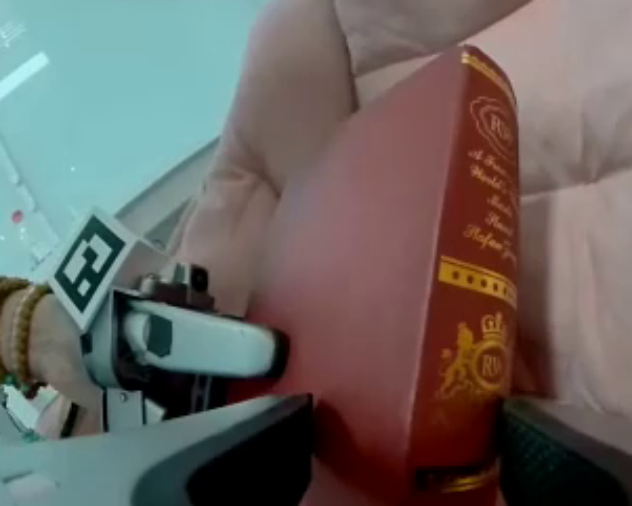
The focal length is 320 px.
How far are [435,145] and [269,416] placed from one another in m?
0.09

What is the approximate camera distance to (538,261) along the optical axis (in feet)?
0.53

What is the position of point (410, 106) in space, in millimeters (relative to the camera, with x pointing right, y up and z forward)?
(33, 55, 108)

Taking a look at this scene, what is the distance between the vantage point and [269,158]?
354mm

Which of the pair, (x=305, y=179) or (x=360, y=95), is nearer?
(x=305, y=179)

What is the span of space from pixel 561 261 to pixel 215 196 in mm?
341

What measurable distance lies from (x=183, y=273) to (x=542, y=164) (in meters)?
0.27

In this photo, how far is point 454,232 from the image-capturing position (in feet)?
0.27

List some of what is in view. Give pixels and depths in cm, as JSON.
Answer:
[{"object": "book", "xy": [448, 347], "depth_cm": 7.3}]

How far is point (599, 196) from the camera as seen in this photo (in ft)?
0.43

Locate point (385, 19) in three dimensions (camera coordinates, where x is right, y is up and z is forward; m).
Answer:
(0.053, 0.221, 0.257)

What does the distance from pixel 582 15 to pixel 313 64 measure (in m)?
0.28

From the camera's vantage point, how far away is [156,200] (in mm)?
567

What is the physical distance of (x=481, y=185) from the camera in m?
0.08

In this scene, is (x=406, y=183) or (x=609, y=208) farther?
(x=609, y=208)

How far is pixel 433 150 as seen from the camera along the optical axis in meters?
0.09

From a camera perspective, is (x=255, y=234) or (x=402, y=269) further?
(x=255, y=234)

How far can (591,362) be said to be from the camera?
0.370 feet
